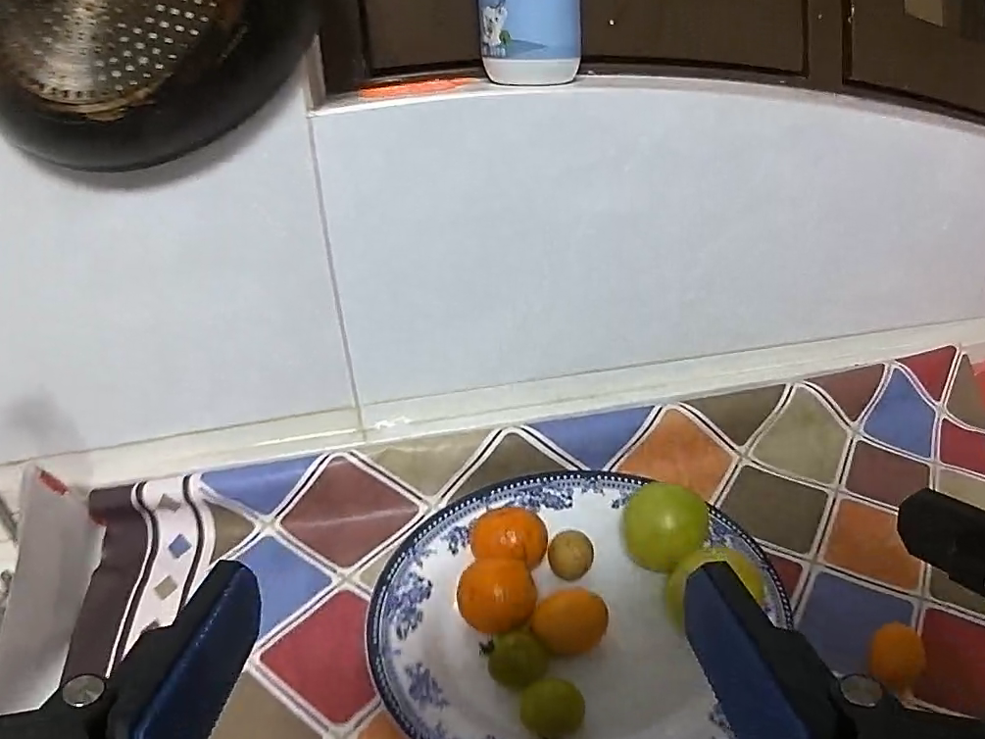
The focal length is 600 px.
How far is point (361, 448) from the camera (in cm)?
37.3
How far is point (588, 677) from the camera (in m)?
0.265
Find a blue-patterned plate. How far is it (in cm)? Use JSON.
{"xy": [655, 732], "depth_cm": 23.1}
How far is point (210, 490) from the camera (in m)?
0.356
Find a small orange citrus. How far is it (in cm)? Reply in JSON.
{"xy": [508, 533], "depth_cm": 31.3}
